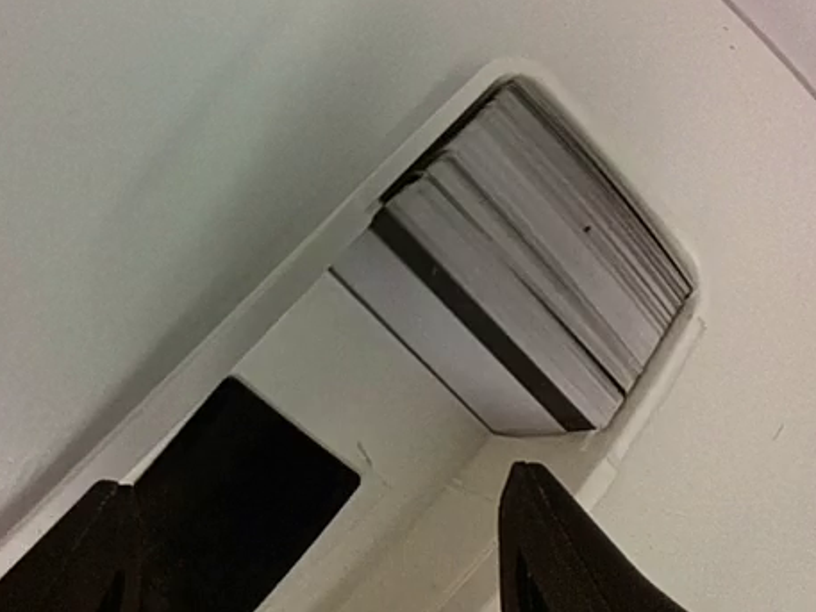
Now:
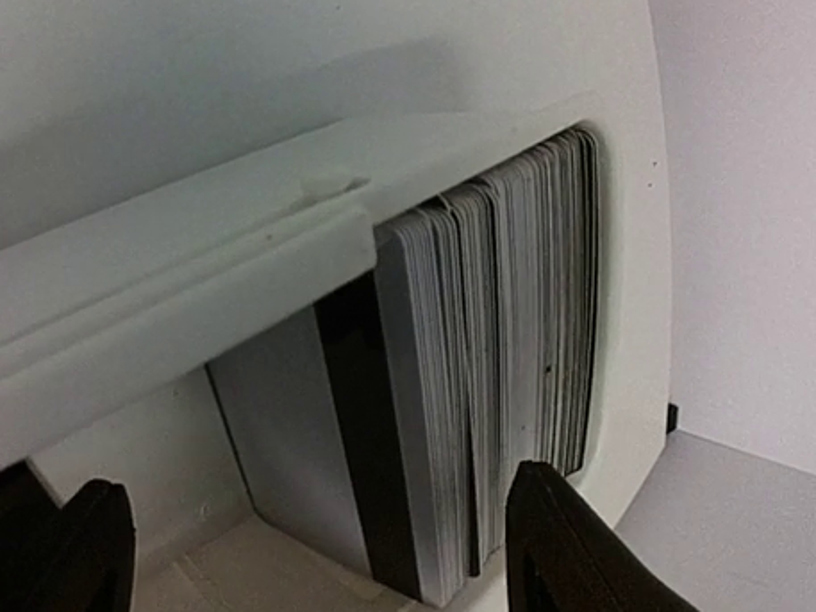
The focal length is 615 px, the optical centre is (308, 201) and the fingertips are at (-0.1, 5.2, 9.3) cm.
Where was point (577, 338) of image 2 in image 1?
[605, 201]
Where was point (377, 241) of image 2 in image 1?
[371, 213]
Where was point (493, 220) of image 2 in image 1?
[460, 164]
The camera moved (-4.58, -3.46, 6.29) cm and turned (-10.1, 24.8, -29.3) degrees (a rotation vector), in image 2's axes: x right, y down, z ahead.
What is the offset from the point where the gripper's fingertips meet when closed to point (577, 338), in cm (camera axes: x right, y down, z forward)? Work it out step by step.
Match in image 1: (605, 201)
Lens distortion: large, but it mostly cancels out here
Without the rotation = (605, 201) rotated by (10.1, -24.8, 29.3) degrees = (321, 168)
Disparity in x = 321 − 577 = -256 px
Pixels from centre = 321 − 308 = 13 px
Depth = (focal length × move right − pixels from centre × move ahead) ÷ disparity = (615 × (-4.58) − 13 × 6.29) ÷ (-256) = (-2816.7 − 81.77) ÷ (-256) = -2898.47 ÷ (-256) = 11.3 cm
Right of the camera ≈ 5.4 cm
Down from the camera ≈ 2.7 cm
Offset = (right, down, depth) − fingertips = (5.4, 2.7, 11.3) − (-0.1, 5.2, 9.3) = (5.5, -2.5, 2.0) cm
Would closing now pinch that exact spot? no
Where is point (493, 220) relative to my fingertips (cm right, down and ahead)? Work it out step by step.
Match in image 1: (460, 164)
Lens distortion: small
Without the rotation = (460, 164) rotated by (10.1, -24.8, 29.3) degrees = (227, 70)
Disparity in x = 227 − 493 = -266 px
Pixels from centre = 227 − 308 = -81 px
Depth = (focal length × move right − pixels from centre × move ahead) ÷ disparity = (615 × (-4.58) − (-81) × 6.29) ÷ (-266) = (-2816.7 − (-509.49)) ÷ (-266) = -2307.21 ÷ (-266) = 8.7 cm
Right of the camera = (x − centre x) × depth ÷ focal length = (493 − 308) × 8.7 ÷ 615 = 2.6 cm
Down from the camera = (y − centre y) × depth ÷ focal length = (220 − 201) × 8.7 ÷ 615 = 0.3 cm
Offset = (right, down, depth) − fingertips = (2.6, 0.3, 8.7) − (-0.1, 5.2, 9.3) = (2.7, -4.9, -0.6) cm
Would closing now pinch that exact spot? no
